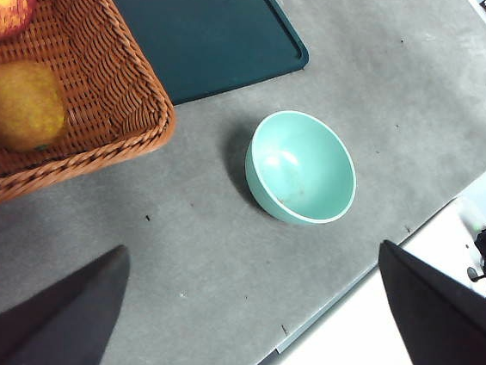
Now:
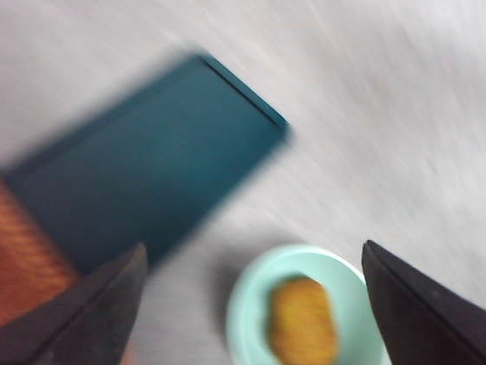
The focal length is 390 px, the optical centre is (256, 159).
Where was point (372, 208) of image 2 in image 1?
[351, 133]
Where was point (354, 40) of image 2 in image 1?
[365, 24]
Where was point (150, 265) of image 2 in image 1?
[185, 97]
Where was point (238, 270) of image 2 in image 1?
[247, 130]
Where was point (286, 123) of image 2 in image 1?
[306, 51]
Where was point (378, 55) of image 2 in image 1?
[379, 41]
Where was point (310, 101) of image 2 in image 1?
[324, 47]
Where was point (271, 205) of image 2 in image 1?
[281, 99]
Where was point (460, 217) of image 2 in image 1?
[409, 164]
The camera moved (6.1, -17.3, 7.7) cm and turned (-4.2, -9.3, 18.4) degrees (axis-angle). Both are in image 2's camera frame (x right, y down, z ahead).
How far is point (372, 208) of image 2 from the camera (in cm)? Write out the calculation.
Same point in image 1: (351, 133)
Lens distortion: small
With the camera's turn undone = (351, 133) rotated by (4.2, 9.3, -18.4) degrees = (403, 61)
Parallax in y = 61 - 208 = -147 px
Pixels from centre = 61 - 159 = -98 px
Depth = (focal length × move down - pixels from centre × move ahead) / parallax = (390 × (-17.3) - (-98) × 7.7) / (-147) = (-6747 - (-754.6)) / (-147) = -5992.4 / (-147) = 40.8 cm
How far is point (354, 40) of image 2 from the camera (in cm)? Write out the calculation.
Same point in image 1: (365, 24)
Lens distortion: small
With the camera's turn undone = (365, 24) rotated by (4.2, 9.3, -18.4) degrees = (382, -57)
Parallax in y = -57 - 40 = -97 px
Pixels from centre = -57 - 159 = -216 px
Depth = (focal length × move down - pixels from centre × move ahead) / parallax = (390 × (-17.3) - (-216) × 7.7) / (-97) = (-6747 - (-1663.2)) / (-97) = -5083.8 / (-97) = 52.4 cm
